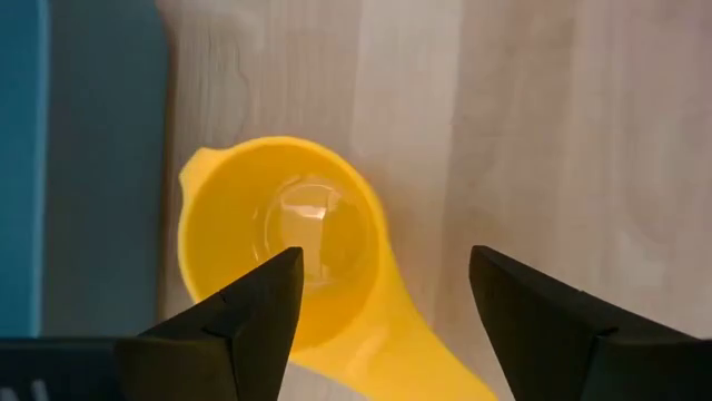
Operator: Check whether the yellow measuring cup located at (279,238) sits less than 5 centimeters away from the jaw tips. Answer yes or no.
Robot: No
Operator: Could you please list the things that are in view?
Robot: In view are a yellow scoop-like cup, two black gripper fingers, part of a blue object and a light wood-patterned surface.
Operator: My hand camera: how far up or down to the handle located at (412,357) from my aim in centimeters? Number only. Use signs: + is down.
Robot: 3.6
Operator: side-to-side offset of the handle located at (412,357) from fingertips
Give it in centimeters. Number only. Use signs: + is left.
Robot: -0.8
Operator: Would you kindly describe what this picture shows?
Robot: The picture looks down past two black gripper fingers at a round cup with a handle, resting on a wood-patterned surface beside a blue object.
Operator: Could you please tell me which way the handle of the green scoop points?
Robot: The scoop is actually yellow, and its handle points toward the bottom right.
